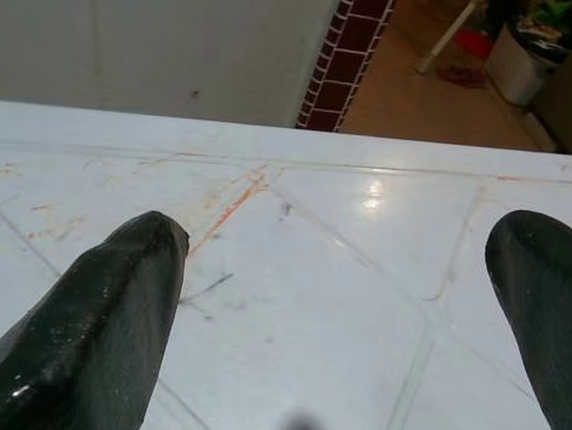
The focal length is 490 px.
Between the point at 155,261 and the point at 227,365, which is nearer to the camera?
the point at 155,261

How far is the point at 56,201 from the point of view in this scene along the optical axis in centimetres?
21.7

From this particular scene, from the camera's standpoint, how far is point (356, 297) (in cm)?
22.7

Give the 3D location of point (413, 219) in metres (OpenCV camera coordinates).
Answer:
(0.071, 0.002, 0.273)

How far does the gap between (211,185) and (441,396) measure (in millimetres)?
144

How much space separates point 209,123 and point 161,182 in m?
0.055

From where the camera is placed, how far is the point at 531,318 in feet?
0.284

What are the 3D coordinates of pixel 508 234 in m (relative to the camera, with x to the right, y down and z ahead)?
(0.043, 0.004, 0.094)

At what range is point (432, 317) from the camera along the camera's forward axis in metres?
0.232

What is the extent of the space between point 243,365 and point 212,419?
0.023 meters

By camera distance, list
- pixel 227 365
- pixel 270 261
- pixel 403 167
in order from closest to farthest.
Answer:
pixel 227 365, pixel 270 261, pixel 403 167

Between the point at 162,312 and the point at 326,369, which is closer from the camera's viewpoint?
the point at 162,312

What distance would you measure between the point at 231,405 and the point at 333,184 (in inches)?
5.36

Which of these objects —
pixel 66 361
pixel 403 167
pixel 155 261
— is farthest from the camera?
pixel 403 167

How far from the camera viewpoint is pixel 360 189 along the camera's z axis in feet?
0.912

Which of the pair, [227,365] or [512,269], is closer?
[512,269]

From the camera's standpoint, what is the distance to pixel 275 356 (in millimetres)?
197

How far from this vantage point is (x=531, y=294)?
87 millimetres

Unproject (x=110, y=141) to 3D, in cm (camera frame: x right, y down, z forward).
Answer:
(-8.9, -3.7, 24.9)

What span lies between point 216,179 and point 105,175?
53 millimetres

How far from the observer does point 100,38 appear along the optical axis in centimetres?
63.4

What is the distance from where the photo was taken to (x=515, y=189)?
1.047 feet

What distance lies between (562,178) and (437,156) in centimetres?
10.2
